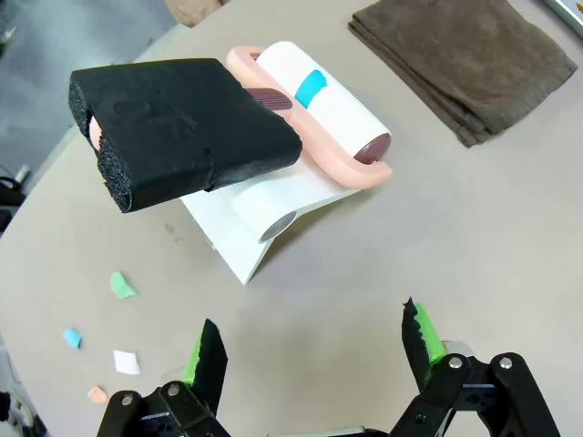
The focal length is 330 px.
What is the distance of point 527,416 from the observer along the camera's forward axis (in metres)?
0.06

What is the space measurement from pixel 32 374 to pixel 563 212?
1.843ft

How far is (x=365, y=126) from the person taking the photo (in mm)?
183

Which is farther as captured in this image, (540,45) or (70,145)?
(70,145)

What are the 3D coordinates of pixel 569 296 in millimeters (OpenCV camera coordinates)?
(225, 50, 204)

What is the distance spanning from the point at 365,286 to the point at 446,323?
2.67 inches

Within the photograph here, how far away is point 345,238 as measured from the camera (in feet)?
0.77

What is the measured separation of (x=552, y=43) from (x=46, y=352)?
604mm

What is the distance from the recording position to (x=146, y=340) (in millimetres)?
250

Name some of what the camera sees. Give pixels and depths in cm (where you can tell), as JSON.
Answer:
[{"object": "white lint roller", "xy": [320, 100], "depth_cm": 18.8}, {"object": "black foam handle", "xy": [181, 127], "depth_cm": 11.5}, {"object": "white stand", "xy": [246, 228]}]

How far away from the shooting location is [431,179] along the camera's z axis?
0.23 meters

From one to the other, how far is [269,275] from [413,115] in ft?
0.55

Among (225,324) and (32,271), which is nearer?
(225,324)

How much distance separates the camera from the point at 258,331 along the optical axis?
0.24 metres

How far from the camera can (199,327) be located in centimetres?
24.5

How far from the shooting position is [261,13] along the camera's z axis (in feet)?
0.88

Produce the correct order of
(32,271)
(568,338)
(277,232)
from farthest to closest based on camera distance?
(32,271) > (568,338) > (277,232)

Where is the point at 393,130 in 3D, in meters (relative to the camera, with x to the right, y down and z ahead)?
(0.074, -0.082, 0.239)
